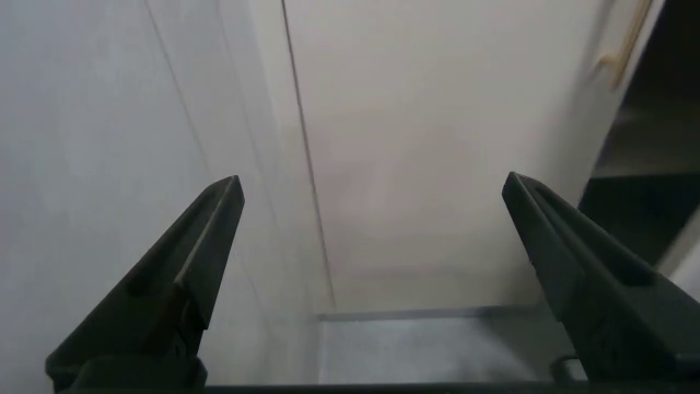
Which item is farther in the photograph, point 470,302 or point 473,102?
point 470,302

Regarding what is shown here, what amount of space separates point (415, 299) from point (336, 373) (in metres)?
0.225

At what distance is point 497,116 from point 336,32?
255 mm

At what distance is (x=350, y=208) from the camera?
0.624 meters

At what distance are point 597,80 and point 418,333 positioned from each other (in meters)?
0.577

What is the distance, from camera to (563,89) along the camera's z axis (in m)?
0.487

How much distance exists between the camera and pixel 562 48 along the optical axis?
452 mm

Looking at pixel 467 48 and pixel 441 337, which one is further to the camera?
pixel 441 337

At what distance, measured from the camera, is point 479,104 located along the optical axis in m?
0.500

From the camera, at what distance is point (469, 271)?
0.715 m

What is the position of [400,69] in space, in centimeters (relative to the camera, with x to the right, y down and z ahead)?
(6.8, -17.6, 47.4)

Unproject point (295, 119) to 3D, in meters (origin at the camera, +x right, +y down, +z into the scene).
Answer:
(-0.078, -0.119, 0.519)

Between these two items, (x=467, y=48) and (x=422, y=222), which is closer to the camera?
(x=467, y=48)

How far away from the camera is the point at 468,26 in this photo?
0.438 m

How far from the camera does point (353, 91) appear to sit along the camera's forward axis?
49.5 cm

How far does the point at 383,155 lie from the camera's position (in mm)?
558

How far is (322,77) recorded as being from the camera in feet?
1.582

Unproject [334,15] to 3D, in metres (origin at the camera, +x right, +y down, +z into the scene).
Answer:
(-0.019, -0.229, 0.437)

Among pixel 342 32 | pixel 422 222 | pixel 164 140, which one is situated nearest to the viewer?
pixel 164 140

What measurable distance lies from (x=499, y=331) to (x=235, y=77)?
74.5 cm

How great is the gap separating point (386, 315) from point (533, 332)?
0.326 metres

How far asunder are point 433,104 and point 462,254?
32.0cm

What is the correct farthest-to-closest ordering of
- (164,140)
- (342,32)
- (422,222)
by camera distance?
(422,222) > (342,32) > (164,140)
